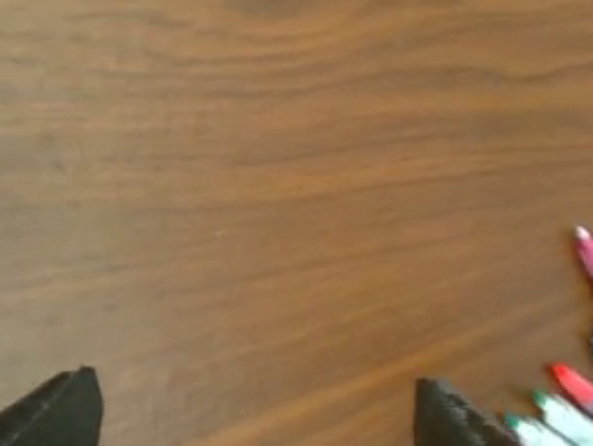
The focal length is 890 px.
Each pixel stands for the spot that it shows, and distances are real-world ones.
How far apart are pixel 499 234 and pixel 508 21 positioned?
8.1cm

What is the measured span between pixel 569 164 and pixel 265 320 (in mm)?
169

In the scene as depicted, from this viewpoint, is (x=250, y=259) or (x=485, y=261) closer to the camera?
(x=250, y=259)

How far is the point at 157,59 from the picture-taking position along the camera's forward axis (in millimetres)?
237

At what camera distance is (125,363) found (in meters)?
0.24

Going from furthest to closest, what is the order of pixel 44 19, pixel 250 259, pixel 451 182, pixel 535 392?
1. pixel 535 392
2. pixel 451 182
3. pixel 250 259
4. pixel 44 19

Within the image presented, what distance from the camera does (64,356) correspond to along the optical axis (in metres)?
0.22

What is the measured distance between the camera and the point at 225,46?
0.25m

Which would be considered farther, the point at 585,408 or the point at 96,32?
the point at 585,408

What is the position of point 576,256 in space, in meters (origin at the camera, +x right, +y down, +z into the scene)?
(0.120, 0.015, 0.377)

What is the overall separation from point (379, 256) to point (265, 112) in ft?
0.22

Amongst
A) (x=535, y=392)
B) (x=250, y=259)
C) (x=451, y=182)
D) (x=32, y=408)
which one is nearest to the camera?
(x=32, y=408)

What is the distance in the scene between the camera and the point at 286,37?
266 mm

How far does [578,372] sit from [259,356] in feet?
0.60

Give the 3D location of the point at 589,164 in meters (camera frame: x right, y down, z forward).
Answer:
(0.126, -0.025, 0.379)

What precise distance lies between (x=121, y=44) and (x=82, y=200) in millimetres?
42

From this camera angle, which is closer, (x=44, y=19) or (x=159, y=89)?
(x=44, y=19)

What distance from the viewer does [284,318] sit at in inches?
10.71

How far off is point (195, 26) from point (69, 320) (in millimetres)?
87

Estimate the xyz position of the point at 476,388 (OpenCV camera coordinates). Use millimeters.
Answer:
(69, 64, 338)

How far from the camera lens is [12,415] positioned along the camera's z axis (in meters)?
0.12

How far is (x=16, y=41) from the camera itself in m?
0.21

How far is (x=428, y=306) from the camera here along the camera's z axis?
316mm
